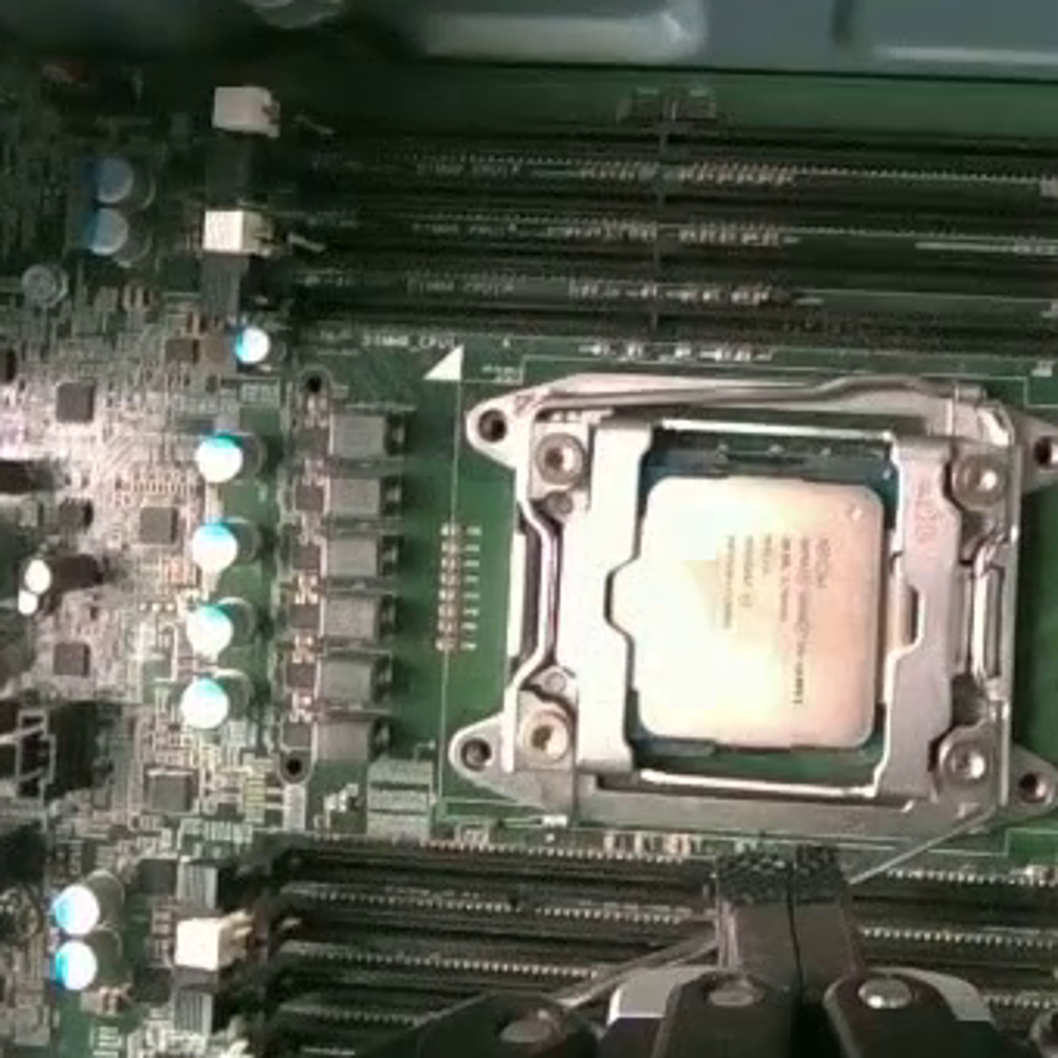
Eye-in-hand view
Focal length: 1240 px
### Panning which way, right or left, would be sensible if you want the cpu centred in the shot?
right

### Which vertical edge of the picture, right or left, is nearest to the cpu?
right

